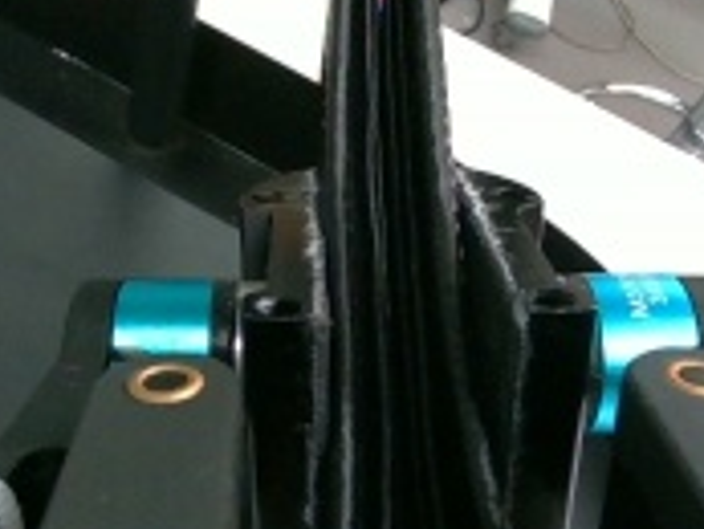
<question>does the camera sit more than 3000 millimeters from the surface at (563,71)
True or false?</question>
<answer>False</answer>
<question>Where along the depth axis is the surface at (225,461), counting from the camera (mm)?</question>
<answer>About 65 millimeters</answer>
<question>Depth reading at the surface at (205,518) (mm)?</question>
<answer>About 60 millimeters</answer>
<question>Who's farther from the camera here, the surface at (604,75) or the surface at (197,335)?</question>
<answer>The surface at (604,75)</answer>
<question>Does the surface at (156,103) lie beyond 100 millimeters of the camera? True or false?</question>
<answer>True</answer>
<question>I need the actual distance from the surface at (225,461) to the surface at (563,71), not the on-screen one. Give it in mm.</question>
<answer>About 1422 millimeters</answer>
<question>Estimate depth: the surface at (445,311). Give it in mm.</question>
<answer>About 96 millimeters</answer>
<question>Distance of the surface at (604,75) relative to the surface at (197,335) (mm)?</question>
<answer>About 1446 millimeters</answer>
